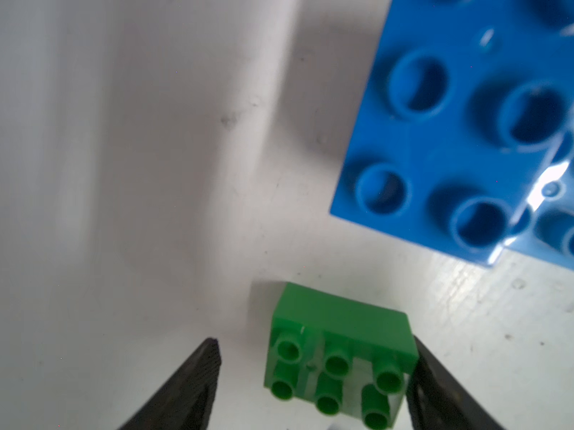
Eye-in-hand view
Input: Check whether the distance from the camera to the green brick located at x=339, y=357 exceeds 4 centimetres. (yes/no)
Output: yes
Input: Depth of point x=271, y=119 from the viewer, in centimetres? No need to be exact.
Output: 8
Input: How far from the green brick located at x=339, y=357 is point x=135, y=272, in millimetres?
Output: 97
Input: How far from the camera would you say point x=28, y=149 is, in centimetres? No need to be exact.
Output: 11
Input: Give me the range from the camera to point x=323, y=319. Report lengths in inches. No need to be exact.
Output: 3
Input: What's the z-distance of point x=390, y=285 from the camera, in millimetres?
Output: 86
